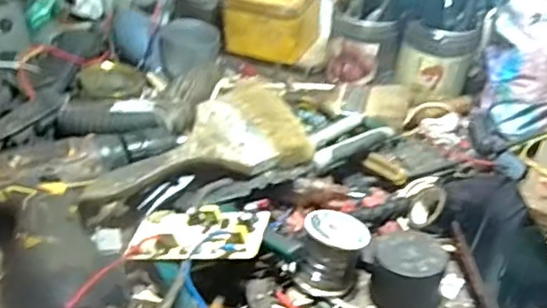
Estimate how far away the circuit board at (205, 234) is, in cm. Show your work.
Edge pixels: (133, 234), (264, 234)
Real size: about 10.5 cm
Size in the image = 264 - 133 = 131 px
Focal length: about 620 px
Distance from the camera = focal length * real size / size in the image = 620 * 10.5 / 131 = 49.7 cm
